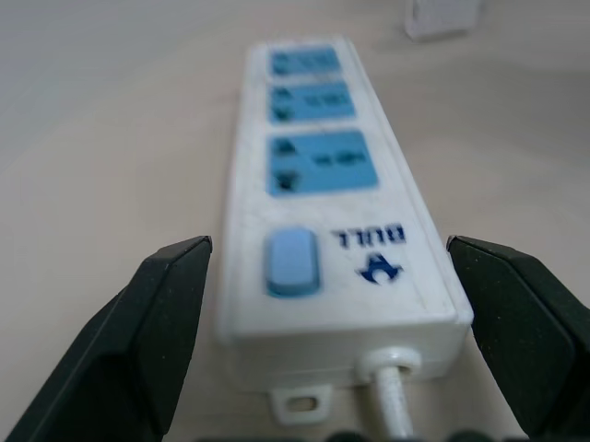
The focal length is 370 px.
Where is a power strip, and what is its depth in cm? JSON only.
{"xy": [343, 295], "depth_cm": 8.2}
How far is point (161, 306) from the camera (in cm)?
7.0
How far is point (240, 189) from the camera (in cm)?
11.7
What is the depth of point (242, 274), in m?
0.090
